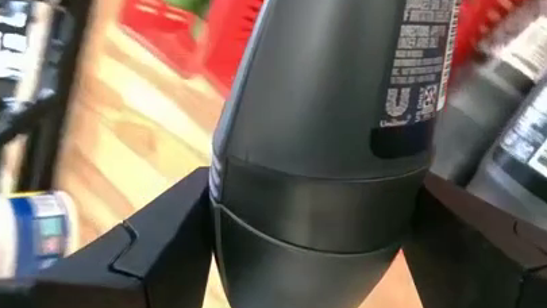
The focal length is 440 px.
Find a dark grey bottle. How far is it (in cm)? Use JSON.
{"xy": [323, 135], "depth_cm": 7.6}
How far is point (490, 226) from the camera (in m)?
0.073
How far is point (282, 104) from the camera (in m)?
0.076
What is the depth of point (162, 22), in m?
0.340
